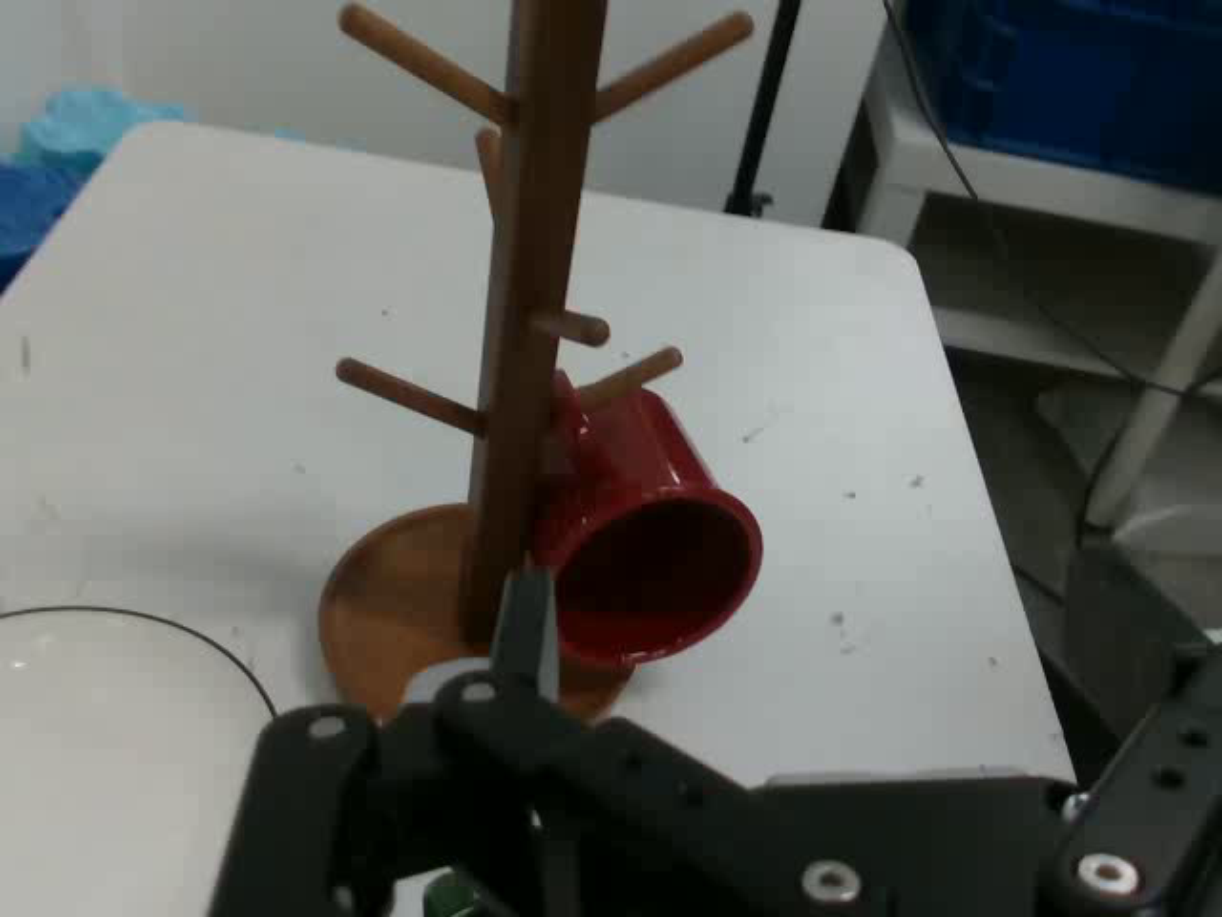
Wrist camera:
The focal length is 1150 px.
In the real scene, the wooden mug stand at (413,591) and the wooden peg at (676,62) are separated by 10.9 inches, point to point.
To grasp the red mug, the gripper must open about 3.7 inches.
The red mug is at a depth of 21.1 inches.
